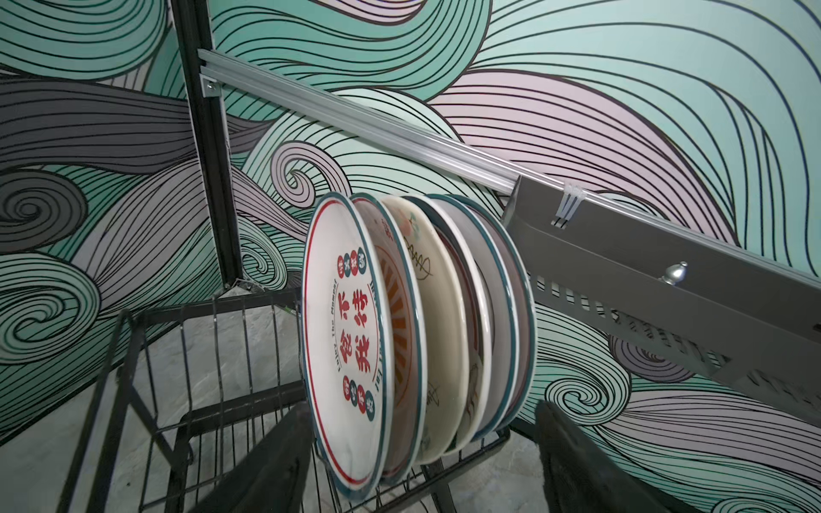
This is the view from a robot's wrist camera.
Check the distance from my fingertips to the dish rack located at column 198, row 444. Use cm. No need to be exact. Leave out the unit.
45
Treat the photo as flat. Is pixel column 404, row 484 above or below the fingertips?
below
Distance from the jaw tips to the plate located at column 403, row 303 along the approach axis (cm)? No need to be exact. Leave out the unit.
7
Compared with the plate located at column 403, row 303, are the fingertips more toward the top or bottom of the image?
bottom
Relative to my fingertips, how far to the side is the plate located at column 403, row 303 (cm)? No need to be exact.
left 1
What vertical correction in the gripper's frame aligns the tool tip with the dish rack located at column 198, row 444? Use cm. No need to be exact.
down 29
